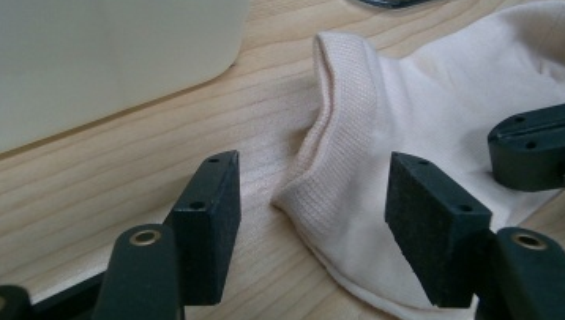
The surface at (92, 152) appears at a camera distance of 0.110 meters.
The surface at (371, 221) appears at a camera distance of 0.111 meters.
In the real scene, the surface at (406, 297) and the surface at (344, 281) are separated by 0.020 meters, point to point.
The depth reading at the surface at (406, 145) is 0.120 meters.
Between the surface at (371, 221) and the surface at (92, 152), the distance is 0.094 meters.
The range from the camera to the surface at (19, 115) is 0.092 meters.
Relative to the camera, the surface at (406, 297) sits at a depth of 0.106 meters.
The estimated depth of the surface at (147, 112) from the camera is 0.122 meters.
